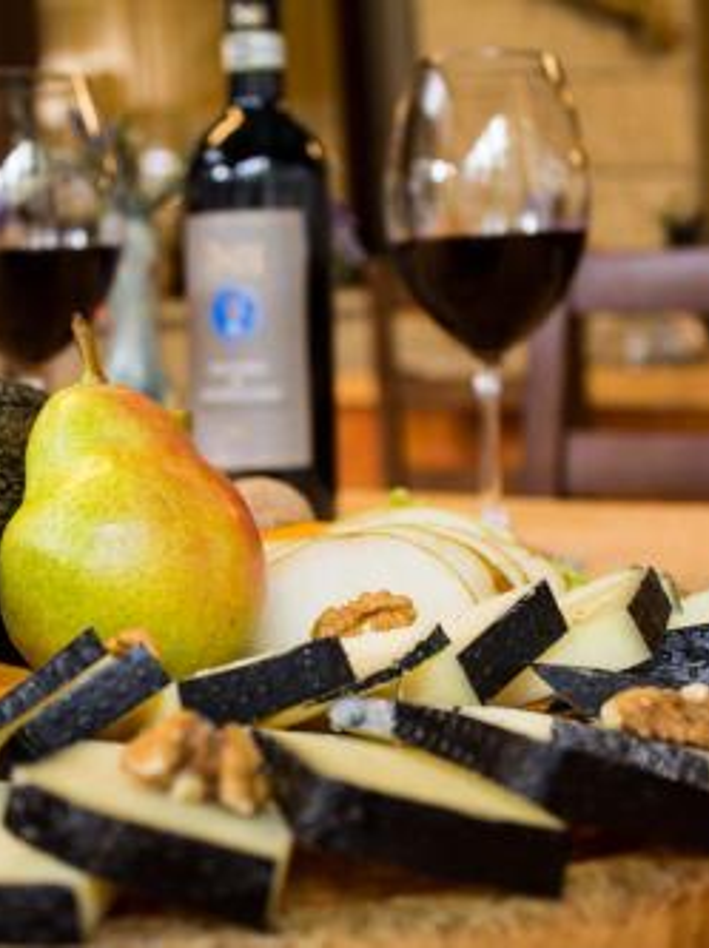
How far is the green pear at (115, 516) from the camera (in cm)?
63.8
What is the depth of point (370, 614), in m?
0.638
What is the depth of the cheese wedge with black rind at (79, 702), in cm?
49.7
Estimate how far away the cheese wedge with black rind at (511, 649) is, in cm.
56.6
